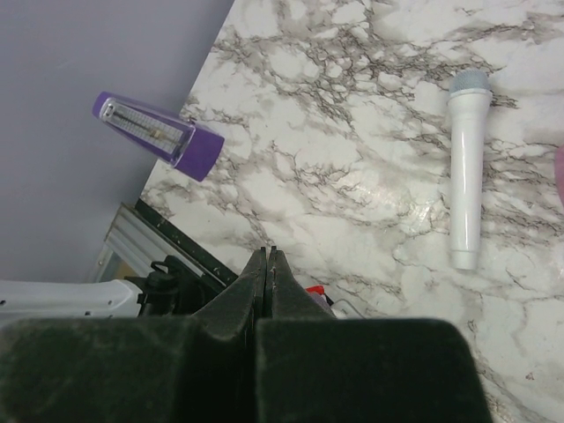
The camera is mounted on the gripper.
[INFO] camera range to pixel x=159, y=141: 556mm
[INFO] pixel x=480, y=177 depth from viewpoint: 392mm
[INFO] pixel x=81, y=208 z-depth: 679mm
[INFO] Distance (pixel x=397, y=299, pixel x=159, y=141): 428mm
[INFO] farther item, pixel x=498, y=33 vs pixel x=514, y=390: pixel x=498, y=33
